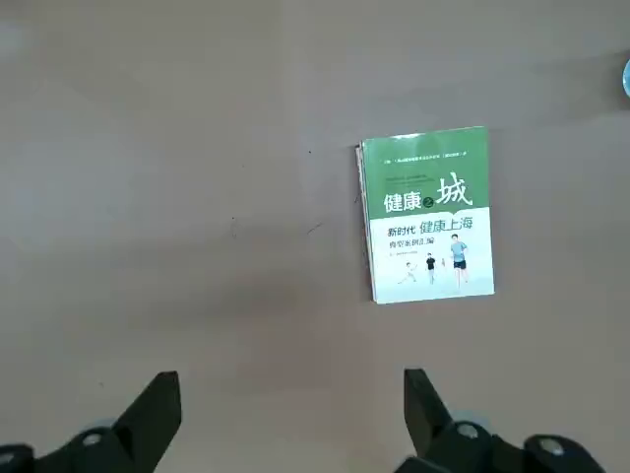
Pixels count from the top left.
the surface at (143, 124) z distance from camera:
57 cm
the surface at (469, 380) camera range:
62 cm
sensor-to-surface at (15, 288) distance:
61 cm
